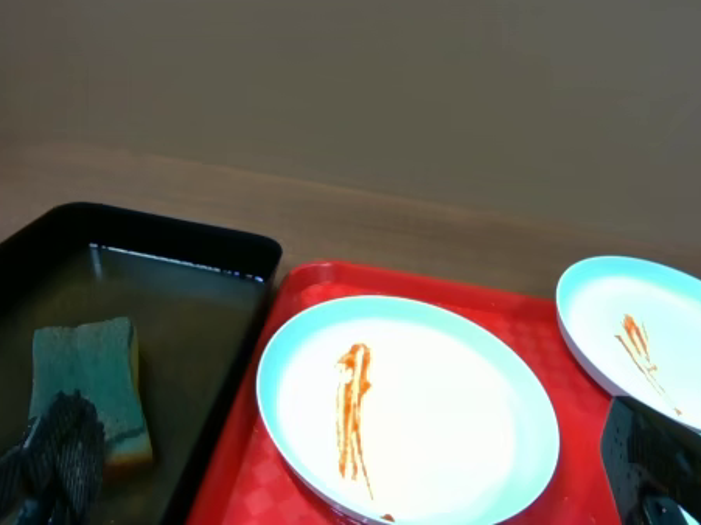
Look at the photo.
Input: On which side of the gripper does the tray at (252, 494) appear in the picture, right or left?
Output: Left
Input: Would moving the gripper left take it toward the sponge at (87, 353)? Write 1 for yes and 0 for no.
Output: 1
